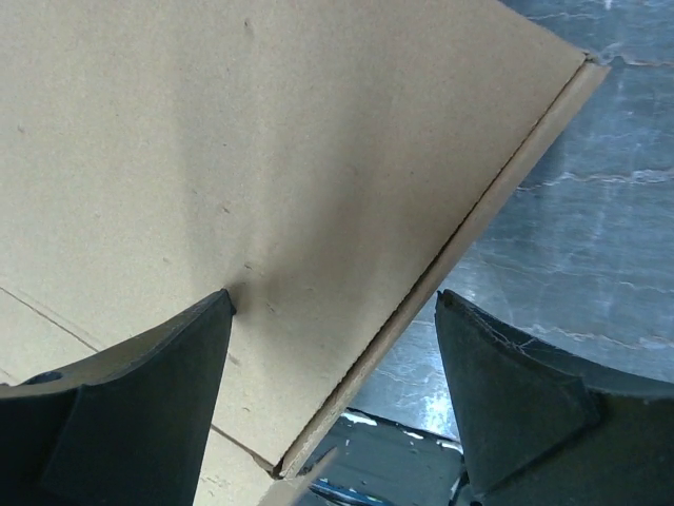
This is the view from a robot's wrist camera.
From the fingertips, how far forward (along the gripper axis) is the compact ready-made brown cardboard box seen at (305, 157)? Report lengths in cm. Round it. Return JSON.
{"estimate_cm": 3}
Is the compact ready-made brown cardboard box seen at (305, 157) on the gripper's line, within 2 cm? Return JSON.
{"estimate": false}
